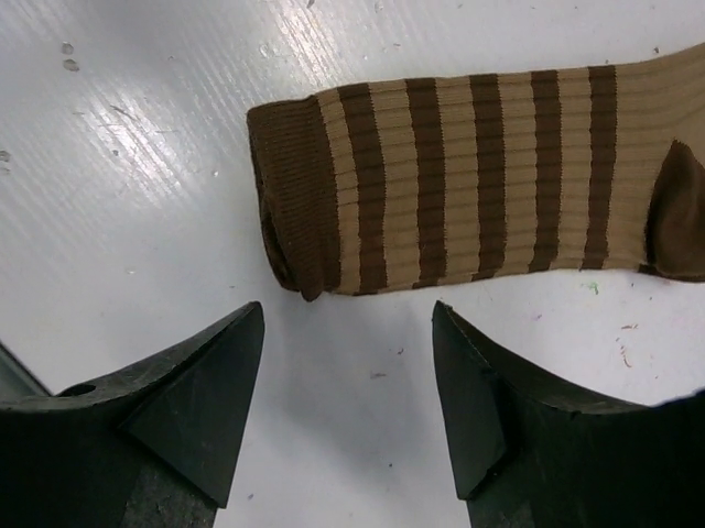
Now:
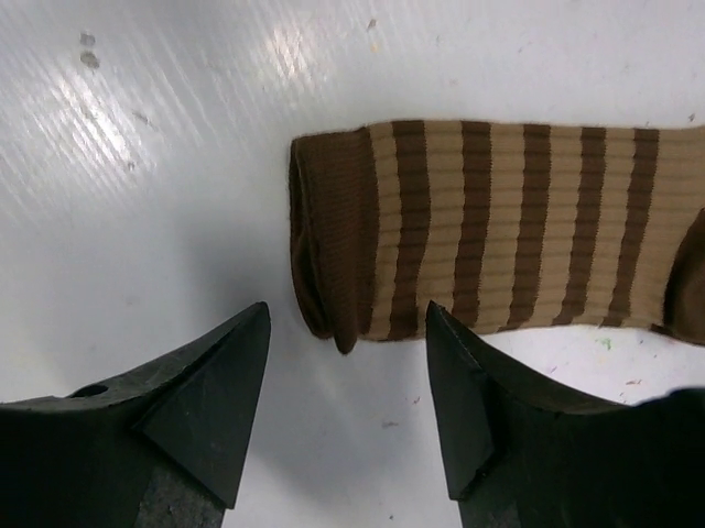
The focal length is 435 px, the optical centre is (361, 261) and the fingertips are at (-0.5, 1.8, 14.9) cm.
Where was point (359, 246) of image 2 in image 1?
[318, 204]
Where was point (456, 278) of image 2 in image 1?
[420, 229]
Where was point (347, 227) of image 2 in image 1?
[303, 186]
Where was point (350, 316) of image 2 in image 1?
[315, 269]
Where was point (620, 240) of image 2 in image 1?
[588, 180]
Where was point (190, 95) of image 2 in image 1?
[156, 85]
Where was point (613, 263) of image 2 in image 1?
[583, 204]
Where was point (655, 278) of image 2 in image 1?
[633, 216]
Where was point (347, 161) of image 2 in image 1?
[296, 126]
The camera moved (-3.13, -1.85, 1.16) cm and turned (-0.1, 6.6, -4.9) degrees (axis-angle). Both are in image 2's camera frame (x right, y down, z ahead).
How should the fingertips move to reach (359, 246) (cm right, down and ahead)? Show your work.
In image 1: (318, 204)
Lens distortion: small
Corrected for the turn = (318, 204) rotated by (0.1, -6.6, 4.9) degrees = (272, 197)
Disparity in x = 272 - 359 = -87 px
Pixels from centre = 272 - 361 = -89 px
Depth = (focal length × move right - pixels from centre × move ahead) / disparity = (435 × (-3.13) - (-89) × 1.16) / (-87) = (-1361.55 - (-103.24)) / (-87) = -1258.31 / (-87) = 14.5 cm
Right of the camera = (x - centre x) × depth / focal length = (359 - 361) × 14.5 / 435 = -0.1 cm
Down from the camera = (y - centre y) × depth / focal length = (246 - 261) × 14.5 / 435 = -0.5 cm
Offset = (right, down, depth) - fingertips = (-0.1, -0.5, 14.5) - (-0.5, 1.8, 14.9) = (0.4, -2.3, -0.4) cm
Between the fingers? no
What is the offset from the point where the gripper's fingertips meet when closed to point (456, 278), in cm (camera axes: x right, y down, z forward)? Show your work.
In image 1: (420, 229)
Lens distortion: small
Corrected for the turn = (420, 229) rotated by (0.1, -6.6, 4.9) degrees = (372, 232)
Disparity in x = 372 - 456 = -84 px
Pixels from centre = 372 - 361 = 11 px
Depth = (focal length × move right - pixels from centre × move ahead) / disparity = (435 × (-3.13) - 11 × 1.16) / (-84) = (-1361.55 - 12.76) / (-84) = -1374.31 / (-84) = 16.4 cm
Right of the camera = (x - centre x) × depth / focal length = (456 - 361) × 16.4 / 435 = 3.6 cm
Down from the camera = (y - centre y) × depth / focal length = (278 - 261) × 16.4 / 435 = 0.6 cm
Offset = (right, down, depth) - fingertips = (3.6, 0.6, 16.4) - (-0.5, 1.8, 14.9) = (4.1, -1.2, 1.5) cm
Between the fingers? no
